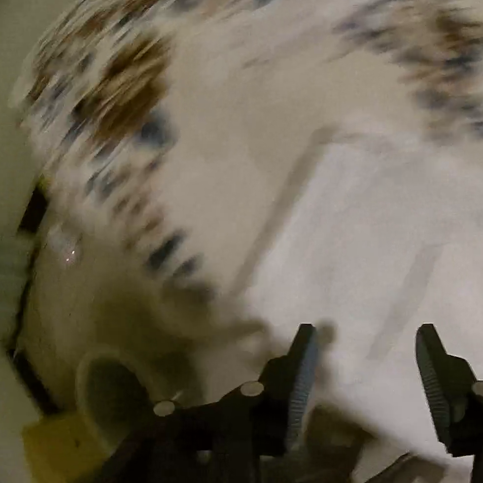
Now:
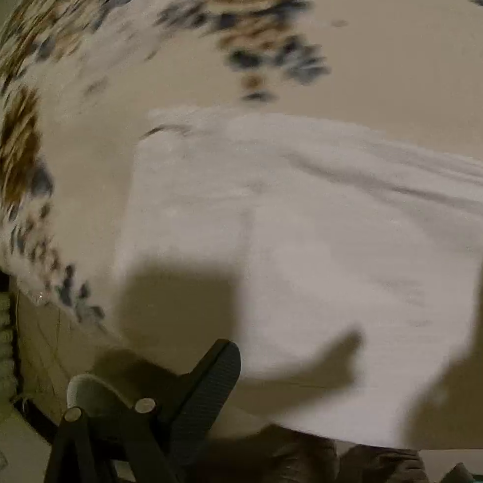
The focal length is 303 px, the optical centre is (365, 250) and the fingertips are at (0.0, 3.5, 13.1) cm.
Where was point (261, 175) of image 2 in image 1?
[452, 215]
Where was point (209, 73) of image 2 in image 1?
[394, 100]
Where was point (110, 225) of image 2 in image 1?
[249, 205]
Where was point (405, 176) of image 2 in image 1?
out of view
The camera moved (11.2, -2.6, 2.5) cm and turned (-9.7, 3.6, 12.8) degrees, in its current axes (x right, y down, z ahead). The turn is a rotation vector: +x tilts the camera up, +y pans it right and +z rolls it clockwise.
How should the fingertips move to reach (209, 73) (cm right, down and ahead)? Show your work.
Match in image 1: (394, 100)
Lens distortion: too large to triangulate
Estimated depth ≈ 18.1 cm
Right of the camera ≈ -12.0 cm
Down from the camera ≈ -13.6 cm
Offset = (right, down, depth) − fingertips = (-12.0, -13.6, 18.1) − (0.0, 3.5, 13.1) = (-12.0, -17.1, 5.0) cm
Between the fingers? no
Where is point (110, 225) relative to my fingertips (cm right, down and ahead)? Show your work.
Match in image 1: (249, 205)
Lens distortion: too large to triangulate
Estimated depth ≈ 17.7 cm
Right of the camera ≈ -20.4 cm
Down from the camera ≈ -2.0 cm
Offset = (right, down, depth) − fingertips = (-20.4, -2.0, 17.7) − (0.0, 3.5, 13.1) = (-20.4, -5.5, 4.6) cm
Between the fingers? no
